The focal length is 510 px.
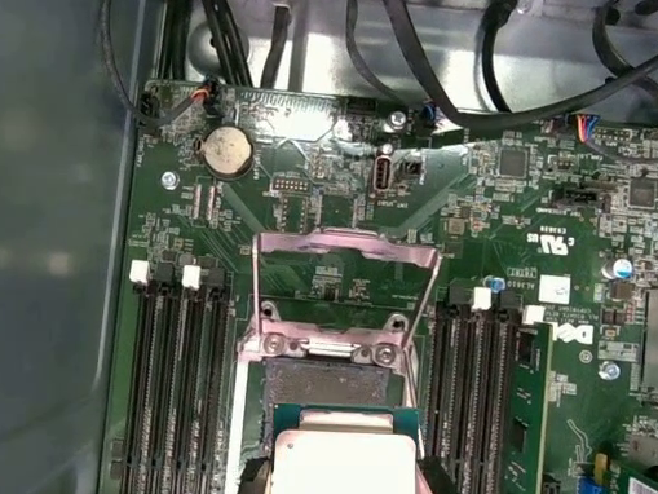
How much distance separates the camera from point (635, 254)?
225 millimetres

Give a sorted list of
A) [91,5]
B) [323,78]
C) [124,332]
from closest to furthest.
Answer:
[91,5] → [124,332] → [323,78]

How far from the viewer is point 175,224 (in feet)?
0.712

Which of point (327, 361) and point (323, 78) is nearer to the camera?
point (327, 361)

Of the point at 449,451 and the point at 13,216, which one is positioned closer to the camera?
the point at 13,216

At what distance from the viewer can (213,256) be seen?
8.53 inches

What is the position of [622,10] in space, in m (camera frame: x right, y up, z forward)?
(0.140, 0.112, 0.250)

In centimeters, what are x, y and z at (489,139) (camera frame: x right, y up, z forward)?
(7.0, 4.7, 22.7)

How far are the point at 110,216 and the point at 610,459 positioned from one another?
0.766 feet

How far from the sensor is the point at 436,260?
0.542 feet

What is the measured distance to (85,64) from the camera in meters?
0.172

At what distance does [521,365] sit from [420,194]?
8.1 cm

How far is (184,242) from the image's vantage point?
0.711 ft

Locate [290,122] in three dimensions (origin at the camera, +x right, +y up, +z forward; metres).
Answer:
(-0.017, 0.054, 0.223)

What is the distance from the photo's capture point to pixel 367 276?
0.219 metres

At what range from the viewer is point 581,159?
228 millimetres

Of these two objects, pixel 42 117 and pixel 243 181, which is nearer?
pixel 42 117

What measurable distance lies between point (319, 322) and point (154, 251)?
76 mm

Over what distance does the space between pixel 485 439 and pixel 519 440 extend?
1.7cm

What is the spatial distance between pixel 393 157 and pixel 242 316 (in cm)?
9.4

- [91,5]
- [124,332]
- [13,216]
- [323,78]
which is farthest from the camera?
[323,78]

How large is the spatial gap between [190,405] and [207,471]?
0.028 metres

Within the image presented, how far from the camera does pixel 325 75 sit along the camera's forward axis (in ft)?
0.783
